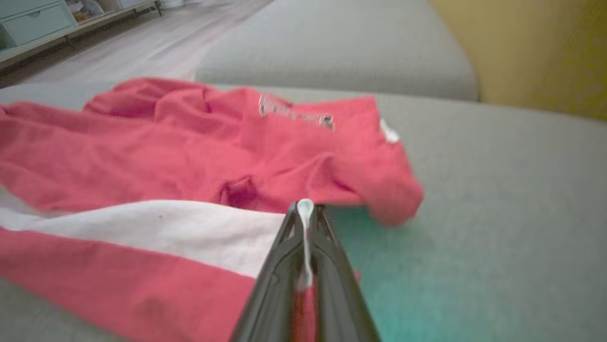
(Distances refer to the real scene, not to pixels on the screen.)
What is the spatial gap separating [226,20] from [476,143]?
2479 mm

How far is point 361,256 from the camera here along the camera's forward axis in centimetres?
14.1

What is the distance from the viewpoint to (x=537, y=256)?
0.14 m

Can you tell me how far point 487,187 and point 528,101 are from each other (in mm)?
294

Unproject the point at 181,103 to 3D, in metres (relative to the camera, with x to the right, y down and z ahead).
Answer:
(-0.106, -0.075, 0.202)

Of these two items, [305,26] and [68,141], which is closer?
[68,141]

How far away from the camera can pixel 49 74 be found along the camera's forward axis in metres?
1.47

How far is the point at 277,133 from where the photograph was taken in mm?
172

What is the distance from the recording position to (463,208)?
0.527 ft

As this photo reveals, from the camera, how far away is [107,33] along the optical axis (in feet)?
6.67

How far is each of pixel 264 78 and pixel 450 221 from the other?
399 mm

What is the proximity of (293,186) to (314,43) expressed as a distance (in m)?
0.42

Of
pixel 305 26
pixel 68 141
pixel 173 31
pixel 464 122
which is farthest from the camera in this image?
pixel 173 31

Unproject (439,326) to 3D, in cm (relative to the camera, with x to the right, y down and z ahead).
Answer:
(6.9, 6.9, 11.7)

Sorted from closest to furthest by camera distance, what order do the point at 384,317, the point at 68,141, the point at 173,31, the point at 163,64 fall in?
the point at 384,317
the point at 68,141
the point at 163,64
the point at 173,31

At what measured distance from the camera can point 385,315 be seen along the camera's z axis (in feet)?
0.40

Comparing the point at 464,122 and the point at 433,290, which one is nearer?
the point at 433,290

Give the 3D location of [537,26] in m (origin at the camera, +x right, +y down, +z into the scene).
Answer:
(0.330, -0.232, 0.309)

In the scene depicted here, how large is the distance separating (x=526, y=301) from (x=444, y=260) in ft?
0.15

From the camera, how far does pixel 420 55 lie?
0.42m

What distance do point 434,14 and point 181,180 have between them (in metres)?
0.77

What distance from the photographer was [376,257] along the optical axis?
0.460ft

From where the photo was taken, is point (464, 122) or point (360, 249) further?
point (464, 122)
